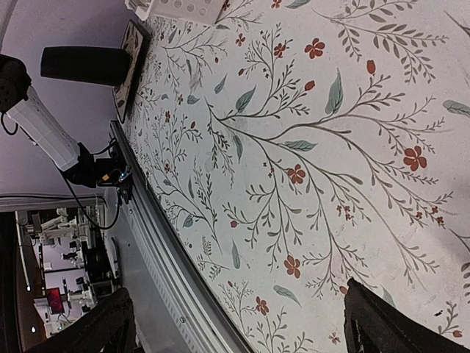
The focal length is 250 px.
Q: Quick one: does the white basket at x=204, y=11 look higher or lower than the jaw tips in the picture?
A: The white basket at x=204, y=11 is higher in the picture.
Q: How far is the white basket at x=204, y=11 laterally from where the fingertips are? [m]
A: 0.035 m to the left to line up with the white basket.
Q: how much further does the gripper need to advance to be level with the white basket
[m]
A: The white basket: 0.229 m.
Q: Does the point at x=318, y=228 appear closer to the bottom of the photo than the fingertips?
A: No.
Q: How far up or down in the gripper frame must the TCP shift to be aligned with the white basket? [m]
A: Estimate: 0.151 m up.
